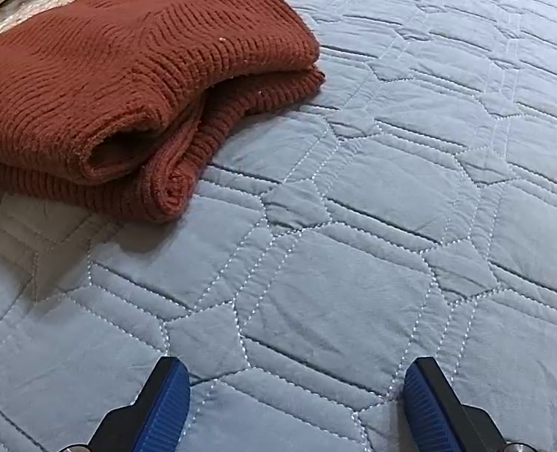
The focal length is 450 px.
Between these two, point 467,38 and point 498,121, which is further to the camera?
point 467,38

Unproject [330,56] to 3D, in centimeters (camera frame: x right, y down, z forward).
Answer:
(2.8, -9.6, 24.2)

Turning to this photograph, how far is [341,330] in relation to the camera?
0.127m

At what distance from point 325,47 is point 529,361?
0.204 meters

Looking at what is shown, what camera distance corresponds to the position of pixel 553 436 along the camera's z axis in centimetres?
9.9

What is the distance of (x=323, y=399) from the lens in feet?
0.370

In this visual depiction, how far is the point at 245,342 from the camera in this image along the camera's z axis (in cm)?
12.5

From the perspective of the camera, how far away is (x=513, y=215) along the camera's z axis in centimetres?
15.6

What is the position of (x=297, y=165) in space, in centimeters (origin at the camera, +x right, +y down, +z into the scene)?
(0.8, -2.4, 17.7)

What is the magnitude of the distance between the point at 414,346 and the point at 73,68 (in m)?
0.170

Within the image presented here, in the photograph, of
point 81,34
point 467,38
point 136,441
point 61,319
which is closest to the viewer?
point 136,441

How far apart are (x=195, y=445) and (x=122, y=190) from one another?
8.7 cm

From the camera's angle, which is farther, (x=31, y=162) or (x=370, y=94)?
(x=370, y=94)

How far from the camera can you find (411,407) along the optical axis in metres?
0.105

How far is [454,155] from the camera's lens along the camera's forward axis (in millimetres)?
181

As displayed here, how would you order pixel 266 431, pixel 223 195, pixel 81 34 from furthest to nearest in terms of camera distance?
1. pixel 81 34
2. pixel 223 195
3. pixel 266 431

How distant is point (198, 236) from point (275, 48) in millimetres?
85

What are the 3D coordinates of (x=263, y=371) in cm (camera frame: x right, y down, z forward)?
(-0.4, 3.9, 11.9)

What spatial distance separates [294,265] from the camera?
0.143 meters

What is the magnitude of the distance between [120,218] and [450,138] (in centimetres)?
14.1

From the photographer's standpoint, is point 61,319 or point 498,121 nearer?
point 61,319

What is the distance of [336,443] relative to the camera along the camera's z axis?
104 millimetres

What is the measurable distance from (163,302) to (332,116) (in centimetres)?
11.4
